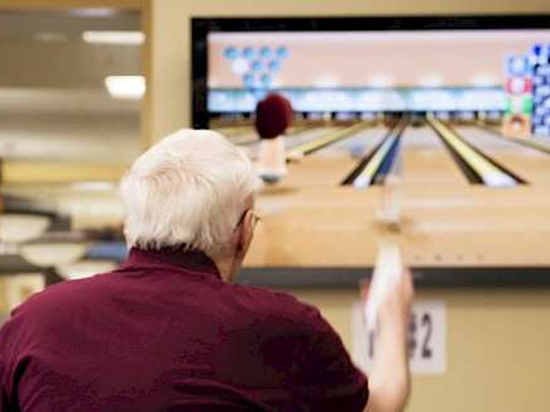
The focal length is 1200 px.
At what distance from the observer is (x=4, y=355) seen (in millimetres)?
1753

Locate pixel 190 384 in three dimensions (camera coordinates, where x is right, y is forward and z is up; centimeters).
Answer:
(-12, 167, -25)

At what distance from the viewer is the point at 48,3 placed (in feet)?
15.8

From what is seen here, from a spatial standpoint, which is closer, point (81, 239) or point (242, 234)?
point (242, 234)

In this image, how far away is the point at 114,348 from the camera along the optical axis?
169cm

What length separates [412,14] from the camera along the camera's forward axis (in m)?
3.95

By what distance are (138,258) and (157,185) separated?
0.38 feet

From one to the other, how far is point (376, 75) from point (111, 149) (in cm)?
156

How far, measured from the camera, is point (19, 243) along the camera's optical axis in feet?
17.2

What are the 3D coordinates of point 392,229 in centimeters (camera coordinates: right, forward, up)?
(38, 391, -8)

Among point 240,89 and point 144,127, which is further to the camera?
point 144,127

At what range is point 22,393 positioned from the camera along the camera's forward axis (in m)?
1.72

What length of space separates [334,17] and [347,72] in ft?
0.61

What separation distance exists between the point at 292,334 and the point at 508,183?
231 cm

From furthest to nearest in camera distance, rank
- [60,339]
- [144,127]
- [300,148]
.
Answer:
[144,127], [300,148], [60,339]

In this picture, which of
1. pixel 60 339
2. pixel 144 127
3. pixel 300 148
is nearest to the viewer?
pixel 60 339

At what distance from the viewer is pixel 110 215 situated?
17.0 feet

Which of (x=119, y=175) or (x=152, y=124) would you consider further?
(x=119, y=175)

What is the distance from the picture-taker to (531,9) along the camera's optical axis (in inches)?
158

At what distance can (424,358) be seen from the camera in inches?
156

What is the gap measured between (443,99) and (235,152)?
2.17 m

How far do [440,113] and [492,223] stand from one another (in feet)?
1.30

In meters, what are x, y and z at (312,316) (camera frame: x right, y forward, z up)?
(0.06, 1.80, -0.17)
